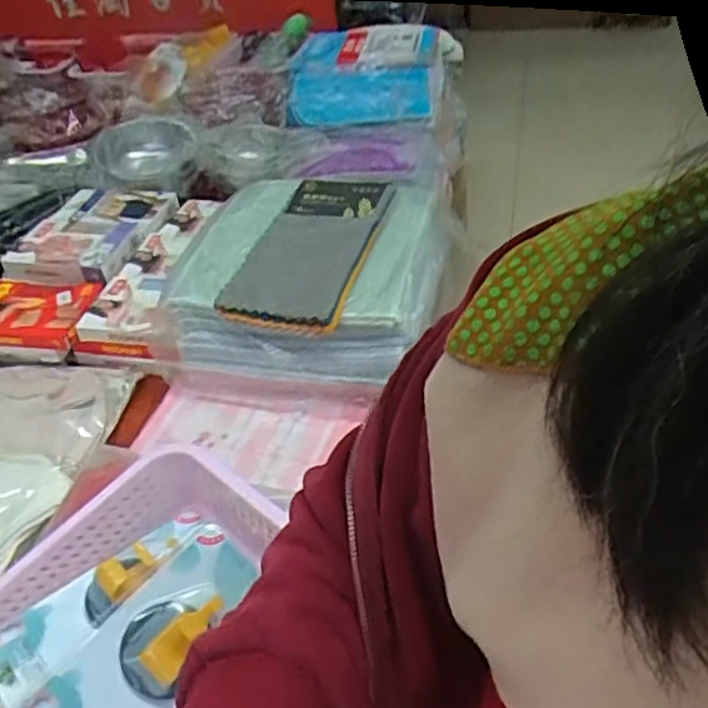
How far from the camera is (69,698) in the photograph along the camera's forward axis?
553 millimetres

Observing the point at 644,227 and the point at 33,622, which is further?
the point at 33,622

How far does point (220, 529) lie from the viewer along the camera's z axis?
0.622 m

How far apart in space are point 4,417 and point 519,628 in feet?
2.891

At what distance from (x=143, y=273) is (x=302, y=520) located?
0.754 meters

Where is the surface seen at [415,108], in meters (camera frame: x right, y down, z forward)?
(0.109, -0.433, 1.243)

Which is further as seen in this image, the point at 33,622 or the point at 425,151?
the point at 425,151

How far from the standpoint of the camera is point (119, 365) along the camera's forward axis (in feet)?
3.357

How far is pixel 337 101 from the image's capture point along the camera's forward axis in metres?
1.268

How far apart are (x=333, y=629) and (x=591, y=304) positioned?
0.689ft

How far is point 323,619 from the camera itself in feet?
1.159

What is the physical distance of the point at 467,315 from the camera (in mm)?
275

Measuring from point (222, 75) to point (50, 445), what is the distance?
80.7cm

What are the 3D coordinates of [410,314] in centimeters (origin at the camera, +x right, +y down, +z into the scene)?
(6.7, -4.6, 83.1)

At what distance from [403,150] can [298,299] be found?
0.455 m

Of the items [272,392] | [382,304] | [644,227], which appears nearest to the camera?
[644,227]

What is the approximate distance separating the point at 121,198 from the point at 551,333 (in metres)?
1.062

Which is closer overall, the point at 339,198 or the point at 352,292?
the point at 352,292

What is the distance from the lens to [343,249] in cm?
88.1

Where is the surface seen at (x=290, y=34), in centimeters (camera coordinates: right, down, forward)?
(-14.0, -70.8, 156.6)

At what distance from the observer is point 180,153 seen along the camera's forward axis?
1.172 m

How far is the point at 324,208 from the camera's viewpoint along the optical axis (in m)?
0.962

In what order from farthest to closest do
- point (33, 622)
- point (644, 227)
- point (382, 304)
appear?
1. point (382, 304)
2. point (33, 622)
3. point (644, 227)
